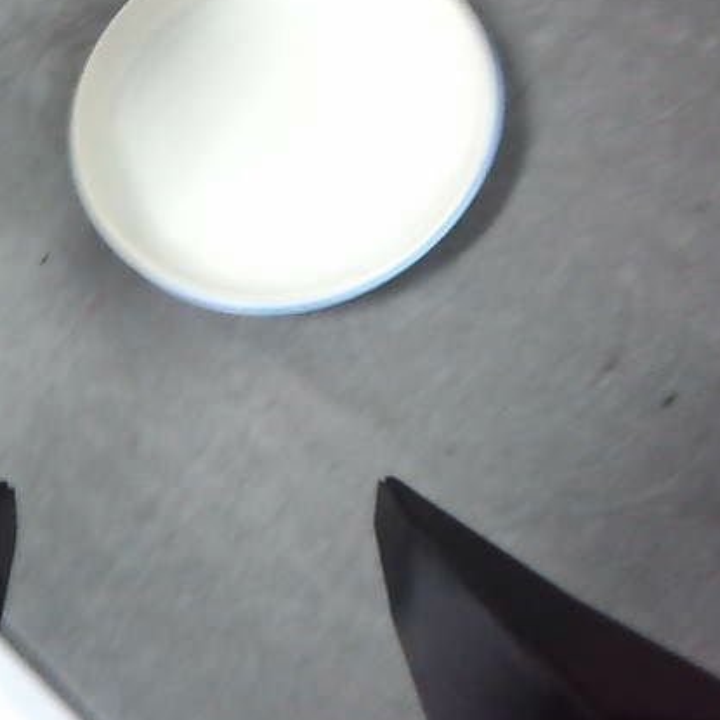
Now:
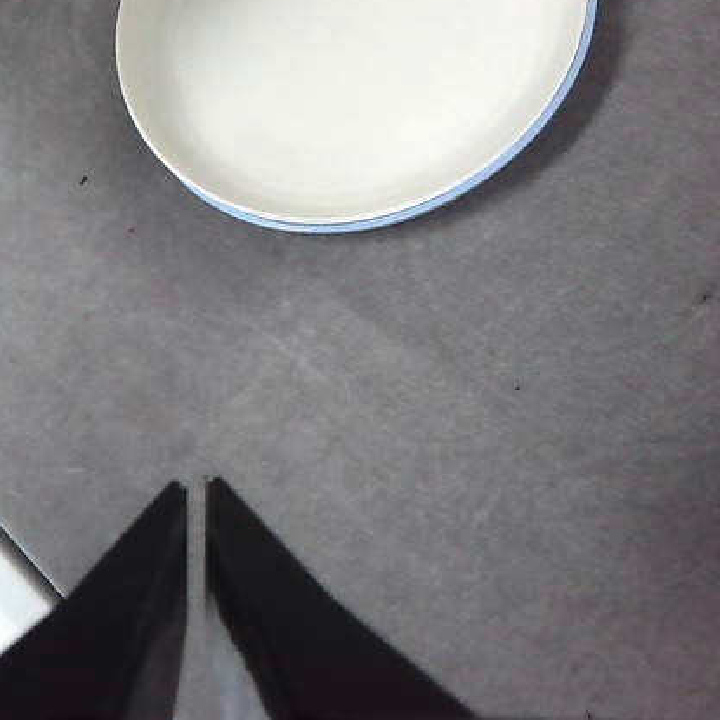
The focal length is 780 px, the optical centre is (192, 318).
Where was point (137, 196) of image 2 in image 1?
[97, 275]
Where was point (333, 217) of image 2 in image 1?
[279, 297]
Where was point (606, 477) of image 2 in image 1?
[529, 531]
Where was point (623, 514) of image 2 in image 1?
[545, 564]
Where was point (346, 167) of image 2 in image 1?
[289, 249]
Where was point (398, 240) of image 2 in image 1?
[336, 317]
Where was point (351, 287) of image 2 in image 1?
[297, 359]
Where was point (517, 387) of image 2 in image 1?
[449, 450]
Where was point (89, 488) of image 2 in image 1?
[58, 556]
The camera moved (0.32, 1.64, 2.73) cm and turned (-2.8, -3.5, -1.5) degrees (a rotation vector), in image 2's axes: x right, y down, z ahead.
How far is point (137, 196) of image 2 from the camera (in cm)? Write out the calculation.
Match in image 1: (97, 275)
Lens distortion: small
Corrected for the turn = (97, 275) rotated by (2.8, 3.5, 1.5) degrees = (146, 235)
Disparity in y = 235 - 196 = 39 px
Pixels from centre = 235 - 318 = -83 px
Depth = (focal length * move down - pixels from centre * move ahead) / disparity = (780 * 1.64 - (-83) * 2.73) / 39 = (1279.2 - (-226.59)) / 39 = 1505.79 / 39 = 38.6 cm
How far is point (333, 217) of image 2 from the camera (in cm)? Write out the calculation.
Match in image 1: (279, 297)
Lens distortion: small
Corrected for the turn = (279, 297) rotated by (2.8, 3.5, 1.5) degrees = (329, 261)
Disparity in y = 261 - 217 = 44 px
Pixels from centre = 261 - 318 = -57 px
Depth = (focal length * move down - pixels from centre * move ahead) / disparity = (780 * 1.64 - (-57) * 2.73) / 44 = (1279.2 - (-155.61)) / 44 = 1434.81 / 44 = 32.6 cm
